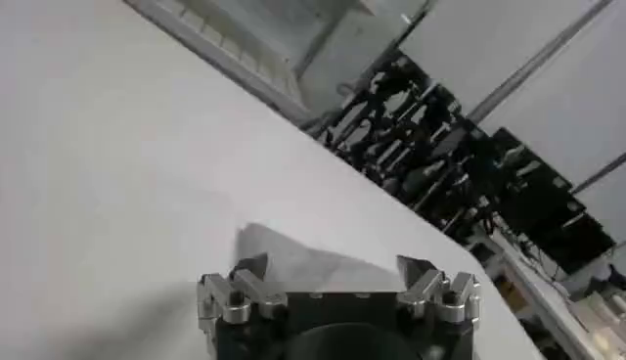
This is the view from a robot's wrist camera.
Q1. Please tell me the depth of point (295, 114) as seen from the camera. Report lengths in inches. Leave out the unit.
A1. 37.6

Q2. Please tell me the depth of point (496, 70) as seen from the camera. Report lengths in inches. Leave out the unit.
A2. 68.2

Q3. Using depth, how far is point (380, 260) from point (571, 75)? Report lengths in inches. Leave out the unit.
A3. 81.5

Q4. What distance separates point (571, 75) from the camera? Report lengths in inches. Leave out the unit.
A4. 72.2

